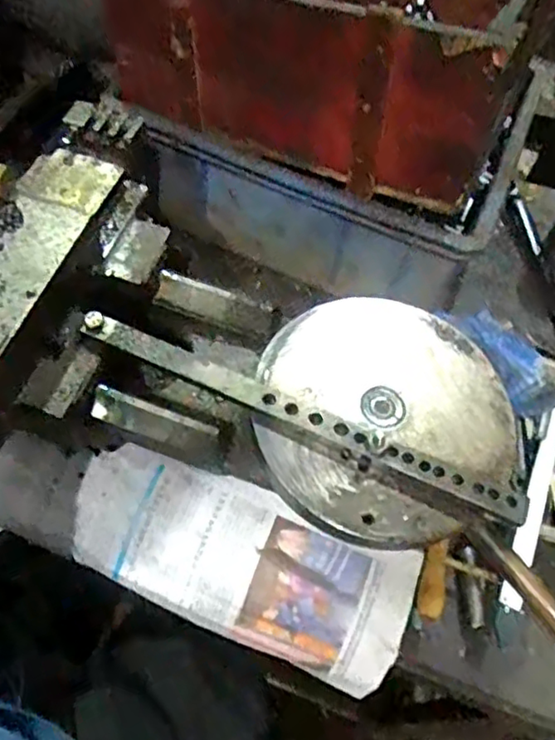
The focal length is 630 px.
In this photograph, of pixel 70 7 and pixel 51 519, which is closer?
pixel 51 519

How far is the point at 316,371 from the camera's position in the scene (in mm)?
484

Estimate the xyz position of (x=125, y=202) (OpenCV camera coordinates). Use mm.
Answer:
(-136, -150, 549)

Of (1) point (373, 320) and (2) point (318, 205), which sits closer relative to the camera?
(1) point (373, 320)

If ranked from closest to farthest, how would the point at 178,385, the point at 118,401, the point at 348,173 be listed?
the point at 118,401 < the point at 178,385 < the point at 348,173

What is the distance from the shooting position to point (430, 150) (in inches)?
20.99

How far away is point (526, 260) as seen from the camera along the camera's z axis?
2.529ft

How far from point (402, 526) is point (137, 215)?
0.340 m

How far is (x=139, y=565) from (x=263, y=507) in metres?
0.114

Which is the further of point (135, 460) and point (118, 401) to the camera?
point (135, 460)

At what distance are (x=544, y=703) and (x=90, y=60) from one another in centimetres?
122.6

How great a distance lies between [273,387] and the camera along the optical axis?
0.464 meters

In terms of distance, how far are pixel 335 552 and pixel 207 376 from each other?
18.2cm

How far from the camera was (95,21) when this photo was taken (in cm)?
65.2

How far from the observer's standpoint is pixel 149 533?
1.729 feet

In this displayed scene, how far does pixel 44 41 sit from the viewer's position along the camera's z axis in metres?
0.650

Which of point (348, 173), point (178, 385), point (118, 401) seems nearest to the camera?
point (118, 401)

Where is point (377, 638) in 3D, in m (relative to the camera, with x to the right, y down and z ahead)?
(0.076, 0.207, 0.509)

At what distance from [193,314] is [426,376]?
198 millimetres

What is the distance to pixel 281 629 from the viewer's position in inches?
20.51

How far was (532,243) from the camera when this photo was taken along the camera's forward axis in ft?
2.555

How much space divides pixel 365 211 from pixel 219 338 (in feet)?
0.621

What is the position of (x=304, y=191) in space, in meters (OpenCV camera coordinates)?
(0.026, -0.173, 0.609)
